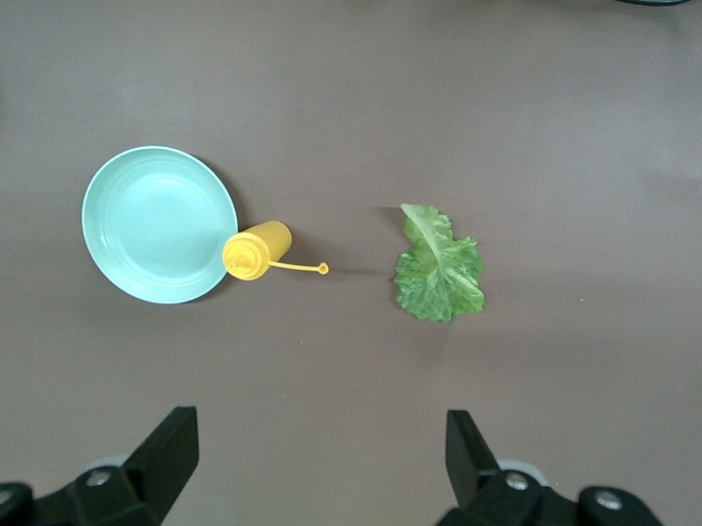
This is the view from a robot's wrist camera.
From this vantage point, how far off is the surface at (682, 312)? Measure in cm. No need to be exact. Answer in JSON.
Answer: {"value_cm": 56}
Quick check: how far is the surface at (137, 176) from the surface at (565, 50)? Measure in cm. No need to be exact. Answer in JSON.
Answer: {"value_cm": 54}
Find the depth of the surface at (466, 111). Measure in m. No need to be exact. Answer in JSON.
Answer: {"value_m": 0.51}
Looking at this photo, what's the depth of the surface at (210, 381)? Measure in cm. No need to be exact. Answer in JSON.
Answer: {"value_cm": 60}
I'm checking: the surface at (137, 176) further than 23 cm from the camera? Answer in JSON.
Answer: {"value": true}
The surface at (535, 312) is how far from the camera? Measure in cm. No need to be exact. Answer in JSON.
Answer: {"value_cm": 56}
